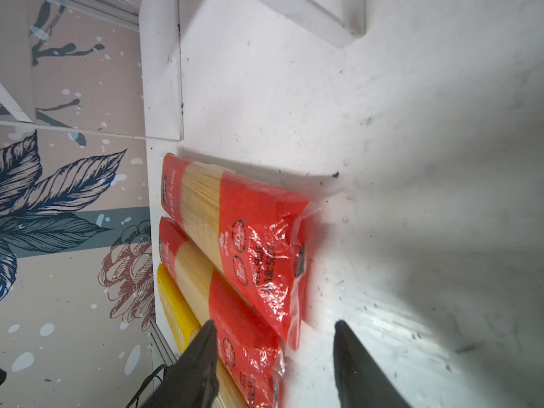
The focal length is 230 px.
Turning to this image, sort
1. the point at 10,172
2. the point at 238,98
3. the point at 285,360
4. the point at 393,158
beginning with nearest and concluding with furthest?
the point at 393,158, the point at 285,360, the point at 238,98, the point at 10,172

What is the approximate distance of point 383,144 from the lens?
0.347 feet

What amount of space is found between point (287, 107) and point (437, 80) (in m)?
0.089

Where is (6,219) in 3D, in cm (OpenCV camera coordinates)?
(-53.6, 2.8, 47.1)

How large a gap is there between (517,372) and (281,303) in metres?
0.097

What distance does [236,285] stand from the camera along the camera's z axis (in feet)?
0.586

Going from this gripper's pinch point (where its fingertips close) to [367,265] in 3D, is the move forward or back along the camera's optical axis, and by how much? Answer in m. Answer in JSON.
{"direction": "forward", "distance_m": 0.021}

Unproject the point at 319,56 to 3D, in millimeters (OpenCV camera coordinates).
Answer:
(28, -81, 132)

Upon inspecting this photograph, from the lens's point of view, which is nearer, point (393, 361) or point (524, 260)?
point (524, 260)

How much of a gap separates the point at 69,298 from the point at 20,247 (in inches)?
5.43

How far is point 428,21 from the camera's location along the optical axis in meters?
0.089

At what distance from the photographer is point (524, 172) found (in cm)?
7.1

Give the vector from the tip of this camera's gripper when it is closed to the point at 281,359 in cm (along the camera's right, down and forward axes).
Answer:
(0.6, 4.7, 5.8)

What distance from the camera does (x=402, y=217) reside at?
101 millimetres

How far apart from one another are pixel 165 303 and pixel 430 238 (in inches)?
13.93

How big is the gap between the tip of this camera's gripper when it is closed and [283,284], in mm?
40

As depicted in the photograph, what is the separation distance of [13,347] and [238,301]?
601mm

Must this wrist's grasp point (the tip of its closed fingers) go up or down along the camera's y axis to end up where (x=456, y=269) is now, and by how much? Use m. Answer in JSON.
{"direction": "up", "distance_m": 0.026}

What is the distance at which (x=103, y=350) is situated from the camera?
0.564 metres

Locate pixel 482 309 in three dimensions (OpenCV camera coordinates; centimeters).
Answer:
(7.6, 3.5, 8.1)

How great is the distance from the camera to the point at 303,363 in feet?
0.520

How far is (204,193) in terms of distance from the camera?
0.209 metres

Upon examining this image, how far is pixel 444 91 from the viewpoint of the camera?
0.086 m

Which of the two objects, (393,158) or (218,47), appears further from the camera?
(218,47)

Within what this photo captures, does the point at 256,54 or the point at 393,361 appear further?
the point at 256,54

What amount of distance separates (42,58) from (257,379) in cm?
72.2

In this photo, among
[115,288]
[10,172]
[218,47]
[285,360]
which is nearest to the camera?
[285,360]
